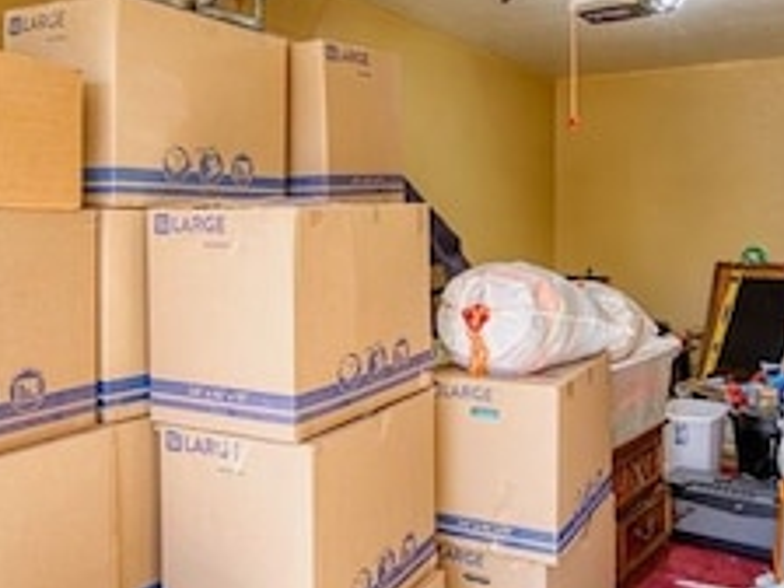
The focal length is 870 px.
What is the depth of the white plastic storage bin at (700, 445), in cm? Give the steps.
Endpoints: (696, 398), (696, 481)
Physical size ≈ 34.8 cm
Apparent size = 481 − 398 = 83 px
Distance from the camera = focal length × physical size ÷ apparent size = 870 × 34.8 ÷ 83 = 364.8 cm
